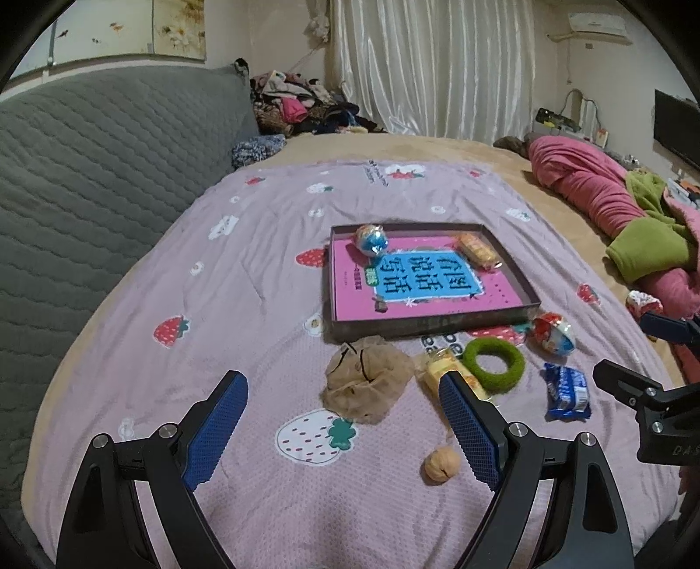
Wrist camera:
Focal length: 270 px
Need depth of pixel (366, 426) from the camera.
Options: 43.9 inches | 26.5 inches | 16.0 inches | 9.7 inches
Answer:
9.7 inches
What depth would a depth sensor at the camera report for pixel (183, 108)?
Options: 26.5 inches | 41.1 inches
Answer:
26.5 inches
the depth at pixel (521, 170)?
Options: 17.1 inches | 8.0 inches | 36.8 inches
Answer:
36.8 inches
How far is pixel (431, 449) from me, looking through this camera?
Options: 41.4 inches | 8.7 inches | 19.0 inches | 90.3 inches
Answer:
8.7 inches
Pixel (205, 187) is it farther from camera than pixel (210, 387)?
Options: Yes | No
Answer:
Yes
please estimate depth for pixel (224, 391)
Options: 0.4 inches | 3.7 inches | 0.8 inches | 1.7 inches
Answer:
3.7 inches
